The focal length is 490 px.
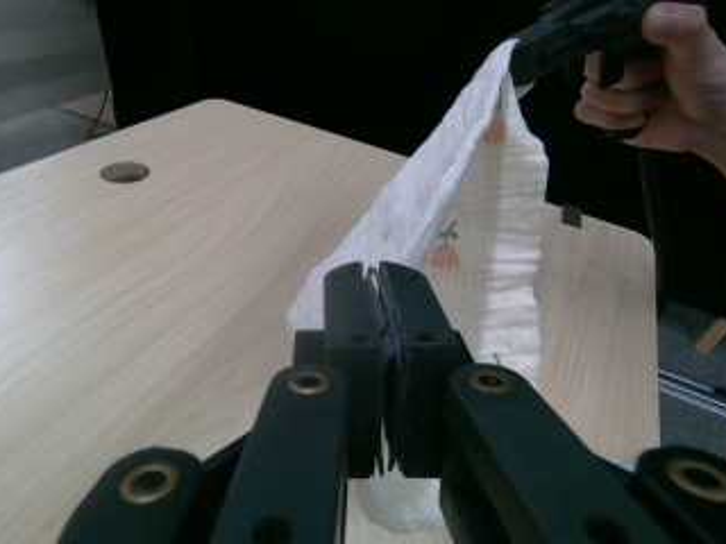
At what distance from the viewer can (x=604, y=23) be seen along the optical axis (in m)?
0.28

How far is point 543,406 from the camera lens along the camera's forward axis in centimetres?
6.8

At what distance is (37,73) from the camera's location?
1.43 meters

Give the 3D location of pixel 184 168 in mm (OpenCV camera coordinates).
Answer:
(-194, -112, 521)

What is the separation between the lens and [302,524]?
1.91 inches

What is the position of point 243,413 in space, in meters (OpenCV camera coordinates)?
(-0.072, 0.085, 0.292)

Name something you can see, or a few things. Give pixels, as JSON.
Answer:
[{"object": "cloth", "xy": [477, 214]}]

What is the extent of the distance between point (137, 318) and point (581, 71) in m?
0.35

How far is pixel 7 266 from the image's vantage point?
35.7cm

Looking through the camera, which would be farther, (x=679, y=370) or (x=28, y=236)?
(x=679, y=370)

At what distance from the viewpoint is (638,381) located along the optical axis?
37.2 cm

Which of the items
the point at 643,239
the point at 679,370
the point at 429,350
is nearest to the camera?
the point at 429,350

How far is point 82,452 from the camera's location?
254 mm

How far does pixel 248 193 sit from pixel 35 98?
1392 mm

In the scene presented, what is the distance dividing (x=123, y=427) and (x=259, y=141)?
1.361ft

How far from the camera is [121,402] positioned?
282mm

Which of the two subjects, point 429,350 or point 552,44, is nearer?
point 429,350

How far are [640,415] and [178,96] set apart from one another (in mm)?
1262
